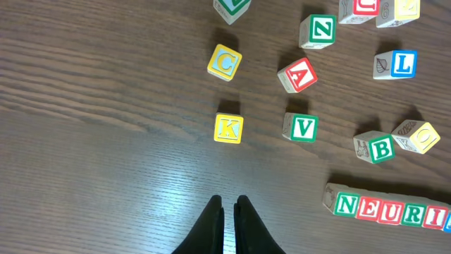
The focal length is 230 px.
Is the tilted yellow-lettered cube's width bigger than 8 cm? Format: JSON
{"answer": false}
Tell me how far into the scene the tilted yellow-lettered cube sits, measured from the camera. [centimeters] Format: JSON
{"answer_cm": 27.3}
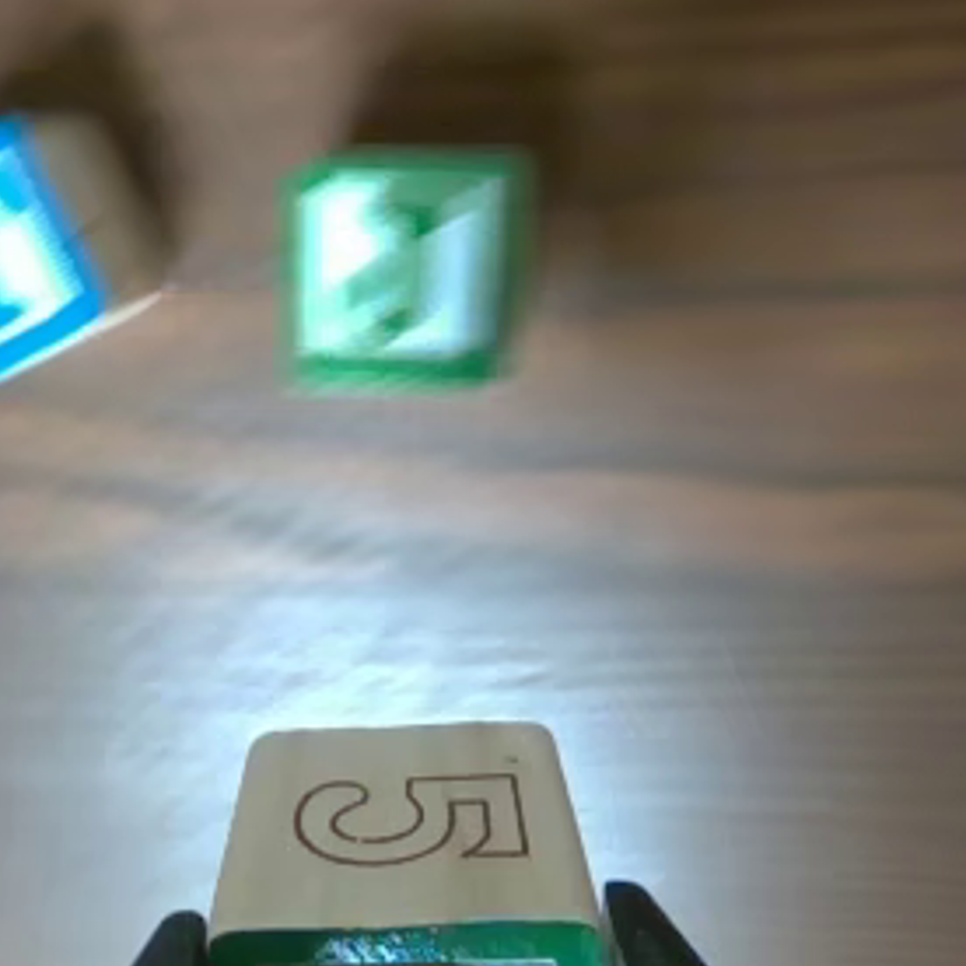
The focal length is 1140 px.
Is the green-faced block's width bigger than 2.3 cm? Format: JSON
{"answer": true}
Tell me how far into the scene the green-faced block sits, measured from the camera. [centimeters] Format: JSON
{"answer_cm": 15.2}
